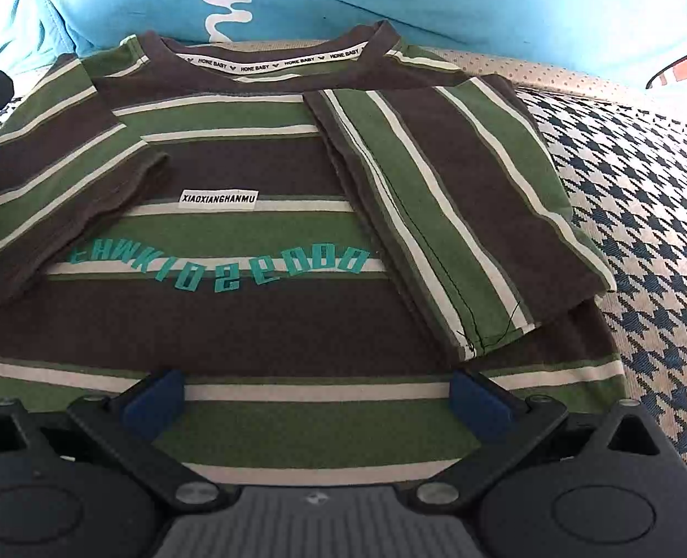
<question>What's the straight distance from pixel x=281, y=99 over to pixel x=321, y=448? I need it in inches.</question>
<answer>About 7.8 inches.</answer>
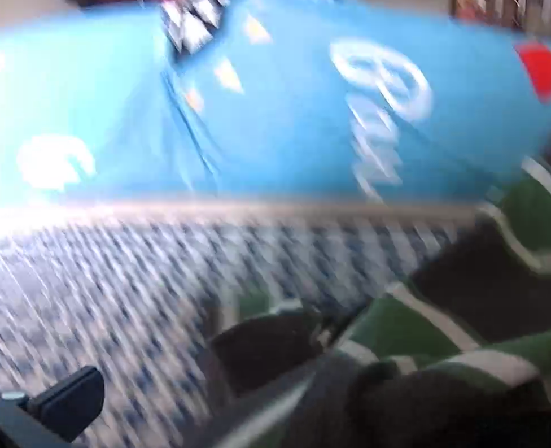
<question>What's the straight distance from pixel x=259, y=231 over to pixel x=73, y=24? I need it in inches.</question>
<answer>About 10.3 inches.</answer>
